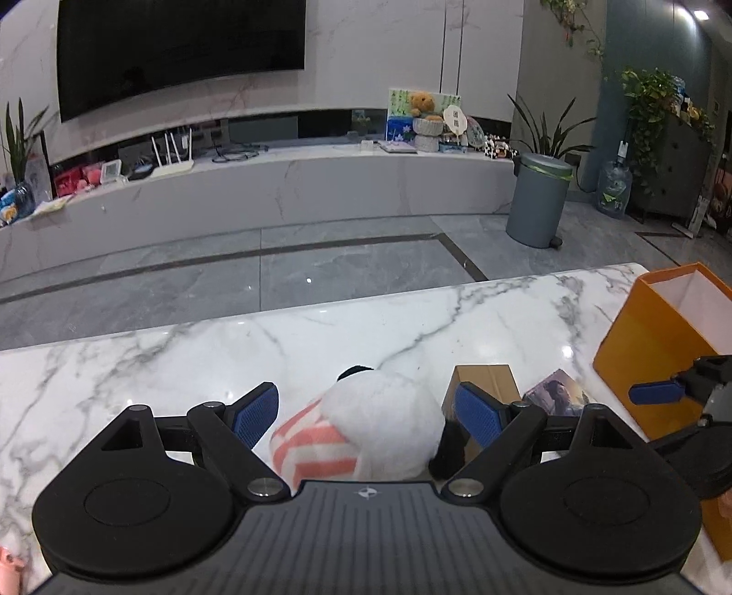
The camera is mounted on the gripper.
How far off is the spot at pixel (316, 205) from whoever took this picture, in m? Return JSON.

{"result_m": 1.444}

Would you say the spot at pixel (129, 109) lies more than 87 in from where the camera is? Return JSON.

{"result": false}

